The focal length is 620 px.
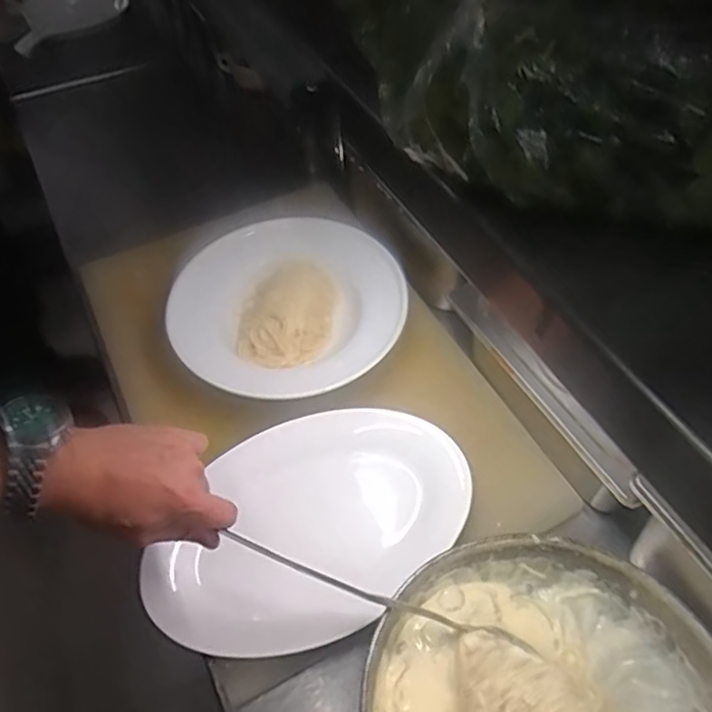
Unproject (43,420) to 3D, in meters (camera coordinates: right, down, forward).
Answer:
(-0.203, 0.042, 0.402)

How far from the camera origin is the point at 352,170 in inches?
28.68

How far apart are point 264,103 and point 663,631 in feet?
3.538

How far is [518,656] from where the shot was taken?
0.449 metres

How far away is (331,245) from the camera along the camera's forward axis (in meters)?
0.699

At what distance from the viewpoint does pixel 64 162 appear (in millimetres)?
1101

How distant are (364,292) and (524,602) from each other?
1.120ft

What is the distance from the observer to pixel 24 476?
371 millimetres

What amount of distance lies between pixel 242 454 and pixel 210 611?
14.3 cm

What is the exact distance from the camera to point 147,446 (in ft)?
1.401

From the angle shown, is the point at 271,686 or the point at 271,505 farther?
the point at 271,505

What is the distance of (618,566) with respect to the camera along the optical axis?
491 mm

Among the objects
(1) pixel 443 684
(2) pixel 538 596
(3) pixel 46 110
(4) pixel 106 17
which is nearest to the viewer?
(1) pixel 443 684

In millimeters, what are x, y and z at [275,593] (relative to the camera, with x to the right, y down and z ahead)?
(-66, 197, 512)

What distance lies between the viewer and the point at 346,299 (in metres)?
0.677

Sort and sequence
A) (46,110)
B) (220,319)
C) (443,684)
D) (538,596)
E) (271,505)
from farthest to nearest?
(46,110) → (220,319) → (271,505) → (538,596) → (443,684)

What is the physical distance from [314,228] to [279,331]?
14.0 centimetres

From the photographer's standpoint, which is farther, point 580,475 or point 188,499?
point 580,475

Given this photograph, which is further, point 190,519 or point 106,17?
point 106,17

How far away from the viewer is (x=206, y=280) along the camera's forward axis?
2.256 feet

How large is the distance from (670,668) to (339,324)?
1.395ft

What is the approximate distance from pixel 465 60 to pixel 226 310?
0.488 metres

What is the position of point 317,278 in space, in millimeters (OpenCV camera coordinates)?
(-43, -86, 685)
